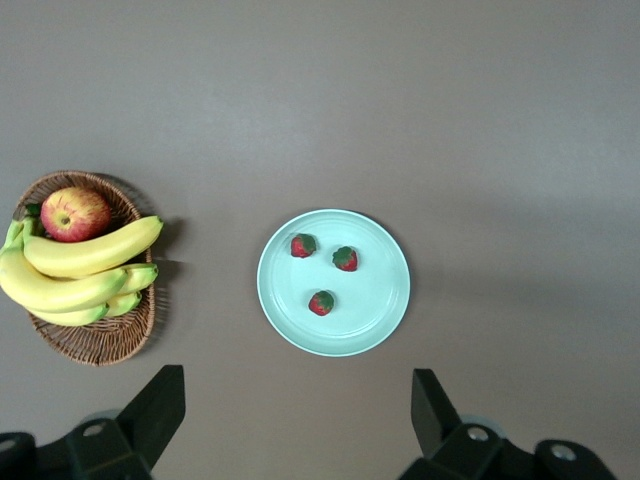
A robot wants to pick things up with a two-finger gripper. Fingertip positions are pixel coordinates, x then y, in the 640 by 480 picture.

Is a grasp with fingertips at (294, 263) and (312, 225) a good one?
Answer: Yes

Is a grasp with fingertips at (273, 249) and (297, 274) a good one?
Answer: No

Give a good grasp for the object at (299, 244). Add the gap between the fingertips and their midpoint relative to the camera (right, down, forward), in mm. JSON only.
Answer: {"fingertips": [[292, 230], [317, 255]], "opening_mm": 46, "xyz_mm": [-24, -1, 513]}

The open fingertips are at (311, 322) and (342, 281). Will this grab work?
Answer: Yes

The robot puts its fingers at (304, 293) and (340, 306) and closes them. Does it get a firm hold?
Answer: Yes

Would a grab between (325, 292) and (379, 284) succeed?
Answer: No

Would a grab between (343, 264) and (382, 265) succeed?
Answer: No

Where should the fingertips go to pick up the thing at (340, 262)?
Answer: [[326, 252], [366, 263]]

